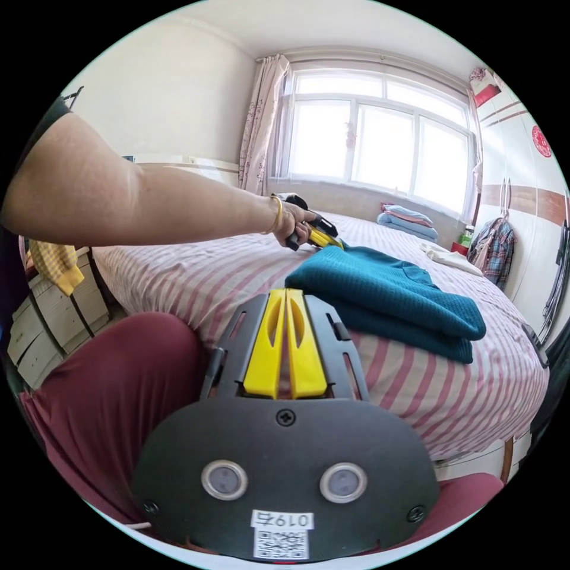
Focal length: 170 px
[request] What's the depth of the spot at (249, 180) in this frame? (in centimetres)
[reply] Around 198.4 centimetres.
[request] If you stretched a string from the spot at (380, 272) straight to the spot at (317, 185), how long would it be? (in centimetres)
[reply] Around 215.5 centimetres.
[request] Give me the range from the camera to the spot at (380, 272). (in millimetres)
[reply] Around 294 millimetres.
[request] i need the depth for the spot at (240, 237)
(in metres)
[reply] Around 0.573 metres.
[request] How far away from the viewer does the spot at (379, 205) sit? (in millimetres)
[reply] Around 1769 millimetres.
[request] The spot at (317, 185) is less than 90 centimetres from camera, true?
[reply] No.
